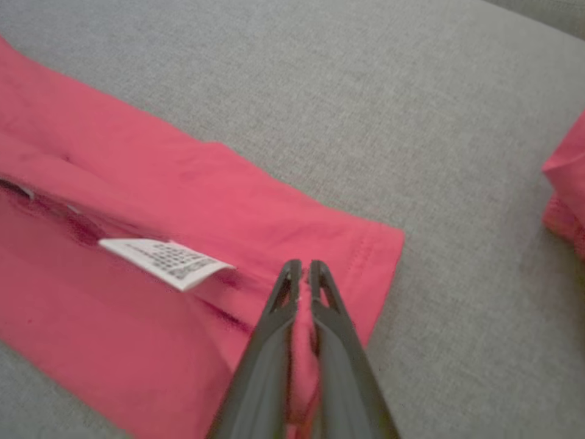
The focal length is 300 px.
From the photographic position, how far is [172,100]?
18.6 centimetres

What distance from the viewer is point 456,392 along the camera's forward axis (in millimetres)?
123

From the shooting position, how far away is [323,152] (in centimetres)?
16.9

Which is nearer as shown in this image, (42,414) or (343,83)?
(42,414)

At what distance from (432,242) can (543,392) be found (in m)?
0.080

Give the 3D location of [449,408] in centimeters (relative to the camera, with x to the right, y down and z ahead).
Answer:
(6.9, 8.2, 12.2)

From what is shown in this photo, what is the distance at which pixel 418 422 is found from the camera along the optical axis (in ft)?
0.397

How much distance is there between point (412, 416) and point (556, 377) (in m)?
0.065

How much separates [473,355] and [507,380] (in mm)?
17

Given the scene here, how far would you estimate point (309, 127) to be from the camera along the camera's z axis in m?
0.177

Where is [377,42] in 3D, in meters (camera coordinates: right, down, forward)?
(0.059, -0.121, 0.213)

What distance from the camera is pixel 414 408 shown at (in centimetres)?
12.3

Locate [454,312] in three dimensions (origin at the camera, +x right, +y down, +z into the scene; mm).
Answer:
(75, 43, 132)

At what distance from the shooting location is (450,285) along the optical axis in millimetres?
136

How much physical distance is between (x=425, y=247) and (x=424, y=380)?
61 millimetres

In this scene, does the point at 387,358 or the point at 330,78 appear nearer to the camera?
the point at 387,358

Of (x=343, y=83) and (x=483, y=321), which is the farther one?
(x=343, y=83)

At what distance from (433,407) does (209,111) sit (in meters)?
0.191

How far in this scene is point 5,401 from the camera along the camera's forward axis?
0.129 metres

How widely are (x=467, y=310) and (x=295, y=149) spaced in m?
0.118

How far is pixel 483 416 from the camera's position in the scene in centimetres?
12.0
